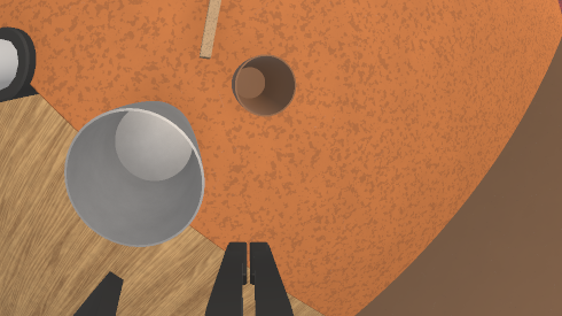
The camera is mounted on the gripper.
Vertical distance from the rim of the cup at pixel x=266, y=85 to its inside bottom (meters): 0.077
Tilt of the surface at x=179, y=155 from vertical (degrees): 90
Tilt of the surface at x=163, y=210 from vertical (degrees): 3
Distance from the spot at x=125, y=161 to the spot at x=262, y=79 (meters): 0.182
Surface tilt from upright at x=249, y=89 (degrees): 90
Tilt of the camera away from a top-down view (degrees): 24
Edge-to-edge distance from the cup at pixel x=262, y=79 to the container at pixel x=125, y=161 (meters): 0.048
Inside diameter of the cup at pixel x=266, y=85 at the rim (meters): 0.052
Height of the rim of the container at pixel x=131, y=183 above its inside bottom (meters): 0.125
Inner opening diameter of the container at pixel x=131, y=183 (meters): 0.105
